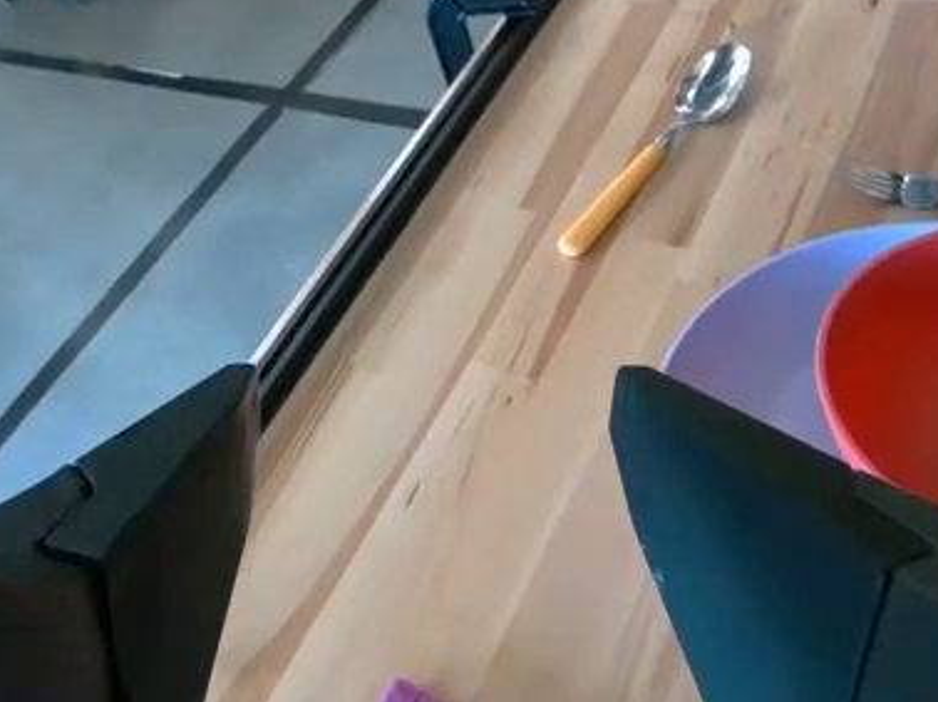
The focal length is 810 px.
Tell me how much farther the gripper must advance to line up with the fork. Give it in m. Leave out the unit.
0.334
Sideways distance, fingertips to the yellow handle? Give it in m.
0.112 to the right
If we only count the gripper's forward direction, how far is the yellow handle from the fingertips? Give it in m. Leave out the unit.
0.377
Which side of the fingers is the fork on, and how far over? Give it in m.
0.286 to the right
